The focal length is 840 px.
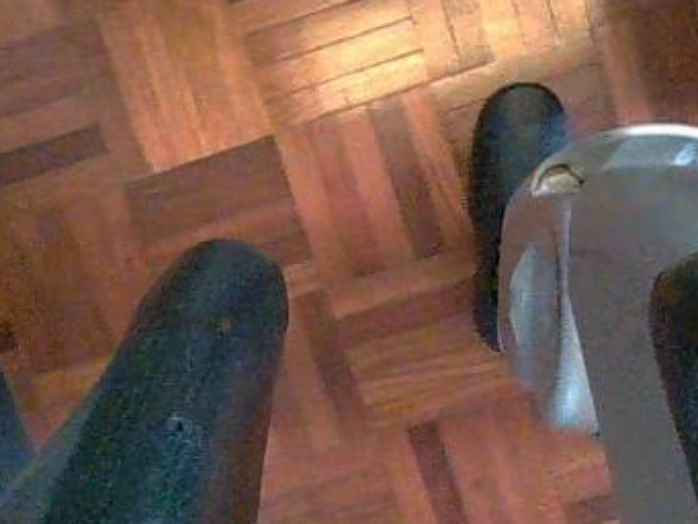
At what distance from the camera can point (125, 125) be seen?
25.55 inches

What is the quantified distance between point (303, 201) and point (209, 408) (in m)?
0.574

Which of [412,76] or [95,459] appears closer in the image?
[95,459]

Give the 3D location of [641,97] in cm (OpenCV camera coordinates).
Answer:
(21.6, -12.1, 59.5)

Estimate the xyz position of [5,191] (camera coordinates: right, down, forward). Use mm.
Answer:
(-269, -56, 675)

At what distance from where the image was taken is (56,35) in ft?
2.110

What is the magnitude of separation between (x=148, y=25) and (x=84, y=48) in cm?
5.3

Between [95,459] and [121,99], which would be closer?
[95,459]

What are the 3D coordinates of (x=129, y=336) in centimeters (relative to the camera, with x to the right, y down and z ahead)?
(-2.0, 0.7, 7.9)

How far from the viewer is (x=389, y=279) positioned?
0.643 metres

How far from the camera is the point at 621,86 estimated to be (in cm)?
59.4

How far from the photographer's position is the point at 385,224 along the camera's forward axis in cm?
63.5

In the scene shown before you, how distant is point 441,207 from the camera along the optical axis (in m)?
0.625

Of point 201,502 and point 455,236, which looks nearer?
point 201,502

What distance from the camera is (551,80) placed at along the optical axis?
0.605 meters

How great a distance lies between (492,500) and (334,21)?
39.2 cm

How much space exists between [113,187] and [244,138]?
11.1 centimetres

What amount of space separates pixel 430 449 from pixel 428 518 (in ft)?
0.198

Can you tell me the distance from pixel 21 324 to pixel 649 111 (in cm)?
52.1

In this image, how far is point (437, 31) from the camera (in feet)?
1.975

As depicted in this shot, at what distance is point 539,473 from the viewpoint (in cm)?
65.0
